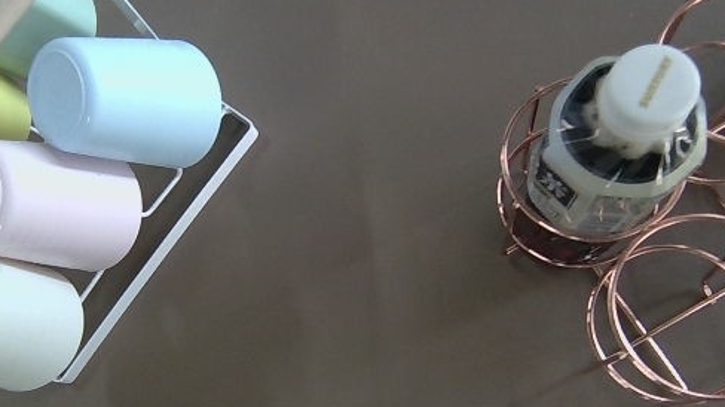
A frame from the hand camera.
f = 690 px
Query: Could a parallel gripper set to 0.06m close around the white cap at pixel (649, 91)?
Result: Yep.
